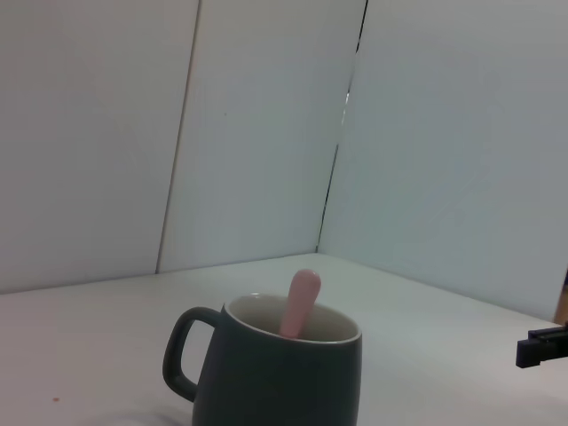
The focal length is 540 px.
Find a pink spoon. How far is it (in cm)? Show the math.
Location: (295, 310)
Edges: (287, 300), (312, 308)
Size in pixels = √((312 − 287)² + (308 − 300)²) = 26 px
Real size ≈ 1.5 cm
Distance from the camera = focal length × real size ÷ size in pixels = 540 × 1.5 ÷ 26 = 31.2 cm
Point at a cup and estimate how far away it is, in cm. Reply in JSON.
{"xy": [263, 377], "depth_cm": 27.8}
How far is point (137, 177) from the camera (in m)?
0.602
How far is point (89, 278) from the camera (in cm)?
58.4
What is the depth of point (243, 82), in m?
0.721
